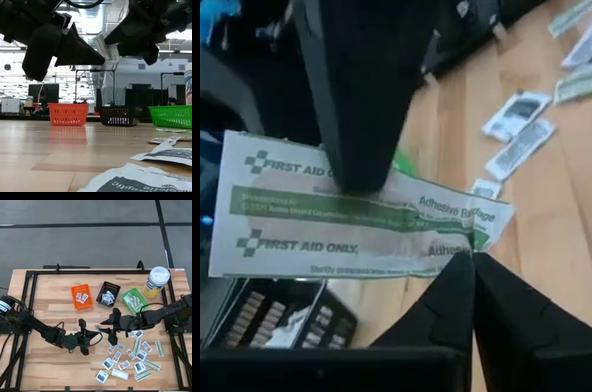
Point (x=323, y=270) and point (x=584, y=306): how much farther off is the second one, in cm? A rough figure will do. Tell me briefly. Taking point (x=323, y=270) as the reference, point (x=584, y=306) is farther away by 9 cm.
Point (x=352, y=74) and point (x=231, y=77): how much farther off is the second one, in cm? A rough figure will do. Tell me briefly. Taking point (x=352, y=74) as the reference, point (x=231, y=77) is farther away by 5 cm.
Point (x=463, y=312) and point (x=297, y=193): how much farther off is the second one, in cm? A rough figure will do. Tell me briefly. Taking point (x=463, y=312) as the reference, point (x=297, y=193) is farther away by 3 cm.
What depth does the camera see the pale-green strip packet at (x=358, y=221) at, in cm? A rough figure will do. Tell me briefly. The pale-green strip packet at (x=358, y=221) is at a depth of 11 cm.
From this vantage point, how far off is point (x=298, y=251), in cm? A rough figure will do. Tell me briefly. Measured from the camera, point (x=298, y=251) is 10 cm away.
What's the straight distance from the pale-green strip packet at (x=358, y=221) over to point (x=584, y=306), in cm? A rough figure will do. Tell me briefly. The pale-green strip packet at (x=358, y=221) and point (x=584, y=306) are 15 cm apart.
